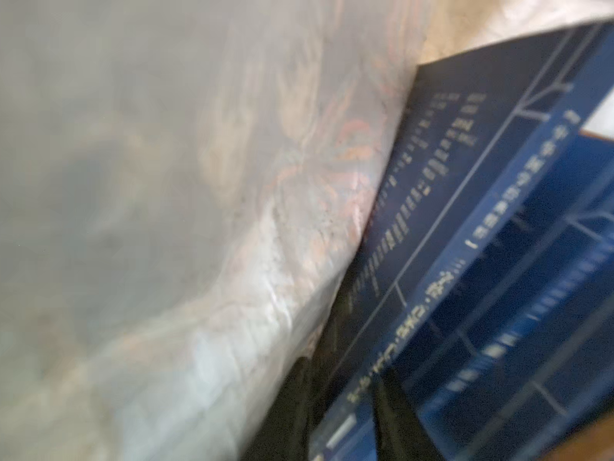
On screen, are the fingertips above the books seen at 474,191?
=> No.
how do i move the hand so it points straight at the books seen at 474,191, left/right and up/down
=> 0.035 m to the right and 0.065 m up should do it.
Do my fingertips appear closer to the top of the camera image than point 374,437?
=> Yes.
